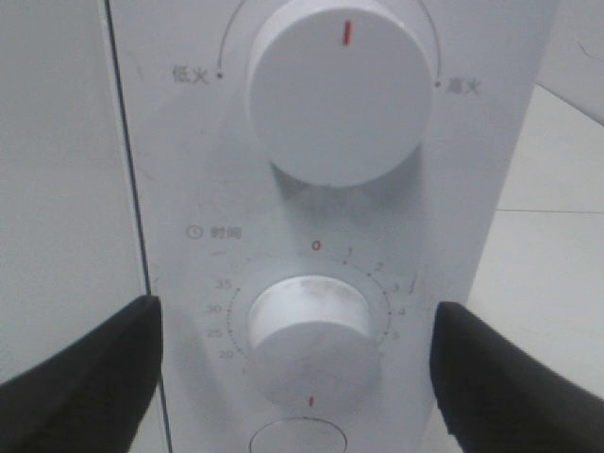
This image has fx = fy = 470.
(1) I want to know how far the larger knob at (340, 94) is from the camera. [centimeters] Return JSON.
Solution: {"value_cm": 9.1}
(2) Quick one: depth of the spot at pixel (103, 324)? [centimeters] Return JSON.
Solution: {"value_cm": 9.6}
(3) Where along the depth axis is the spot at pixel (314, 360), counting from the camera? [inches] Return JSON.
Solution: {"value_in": 5.0}
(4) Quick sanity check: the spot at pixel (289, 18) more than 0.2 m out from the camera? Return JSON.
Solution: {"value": false}
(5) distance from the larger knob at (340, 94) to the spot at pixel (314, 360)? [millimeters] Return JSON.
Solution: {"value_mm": 71}
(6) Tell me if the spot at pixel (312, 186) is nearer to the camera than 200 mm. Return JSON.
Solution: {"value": true}
